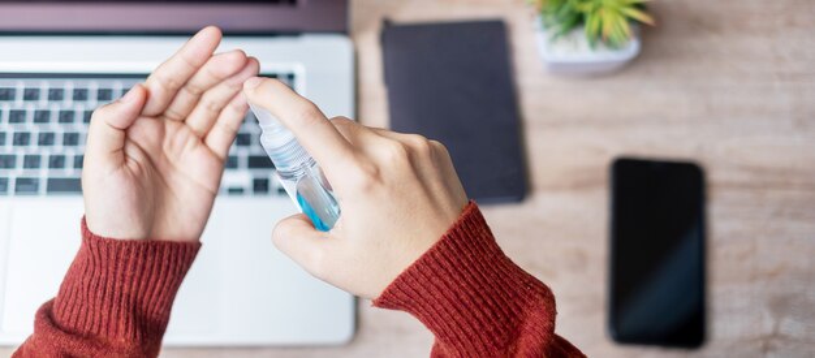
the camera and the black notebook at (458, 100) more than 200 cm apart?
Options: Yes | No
No
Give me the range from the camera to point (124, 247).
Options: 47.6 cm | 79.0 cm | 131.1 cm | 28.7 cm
79.0 cm
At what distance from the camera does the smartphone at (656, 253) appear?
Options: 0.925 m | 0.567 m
0.925 m
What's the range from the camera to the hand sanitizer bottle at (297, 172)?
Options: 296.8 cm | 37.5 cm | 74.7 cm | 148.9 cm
74.7 cm
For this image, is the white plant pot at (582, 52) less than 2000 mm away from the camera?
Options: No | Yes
Yes
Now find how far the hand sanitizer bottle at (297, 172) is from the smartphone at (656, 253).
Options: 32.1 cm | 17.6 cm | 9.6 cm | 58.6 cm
32.1 cm
